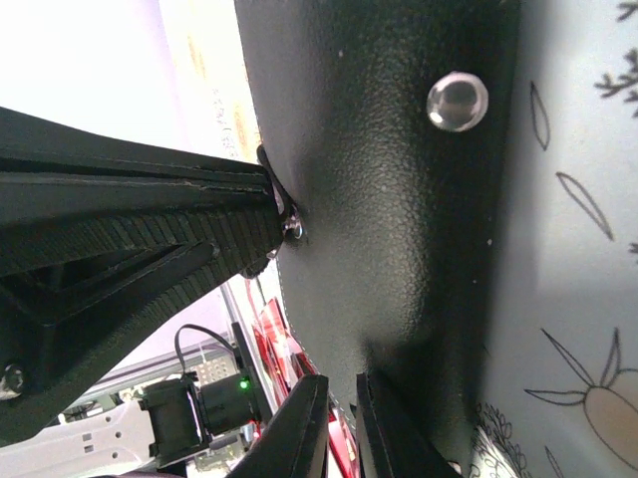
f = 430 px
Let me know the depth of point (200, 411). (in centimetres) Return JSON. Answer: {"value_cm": 49.7}
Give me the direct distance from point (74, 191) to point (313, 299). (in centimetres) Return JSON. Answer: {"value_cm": 6.1}
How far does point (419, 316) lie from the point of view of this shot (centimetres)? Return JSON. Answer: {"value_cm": 6.9}
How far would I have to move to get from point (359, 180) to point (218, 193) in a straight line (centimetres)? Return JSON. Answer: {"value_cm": 3.2}
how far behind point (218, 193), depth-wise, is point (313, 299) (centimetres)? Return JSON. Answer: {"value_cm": 2.7}
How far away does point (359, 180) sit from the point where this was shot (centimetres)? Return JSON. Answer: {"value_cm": 7.0}
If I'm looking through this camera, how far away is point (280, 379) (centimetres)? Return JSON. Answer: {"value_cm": 32.8}
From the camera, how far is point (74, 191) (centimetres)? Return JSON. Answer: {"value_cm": 7.5}
